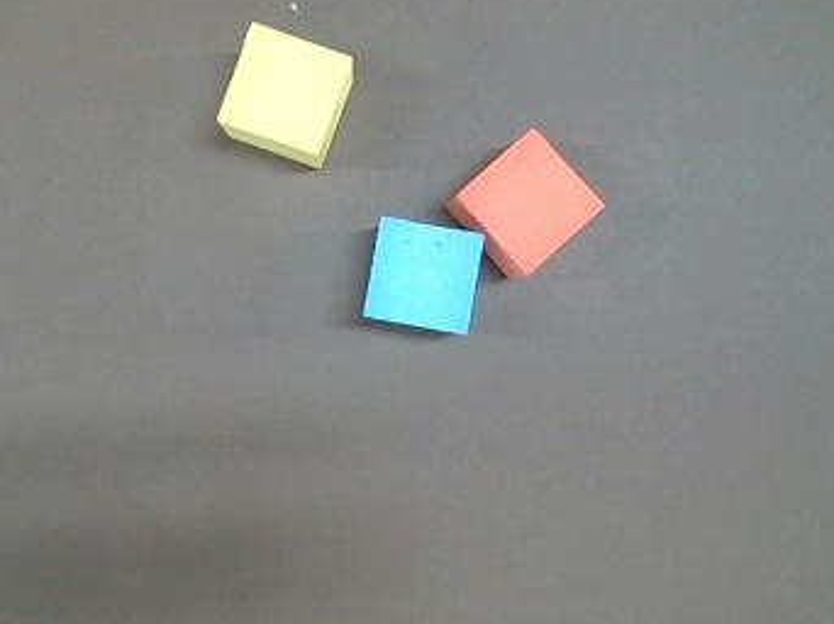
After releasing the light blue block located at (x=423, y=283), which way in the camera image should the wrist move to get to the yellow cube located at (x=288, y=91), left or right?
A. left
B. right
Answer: A. left
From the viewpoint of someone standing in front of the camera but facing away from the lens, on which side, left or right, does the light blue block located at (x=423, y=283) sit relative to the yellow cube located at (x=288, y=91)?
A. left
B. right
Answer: B. right
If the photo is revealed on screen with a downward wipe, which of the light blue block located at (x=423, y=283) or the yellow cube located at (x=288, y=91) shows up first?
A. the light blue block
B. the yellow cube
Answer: B. the yellow cube
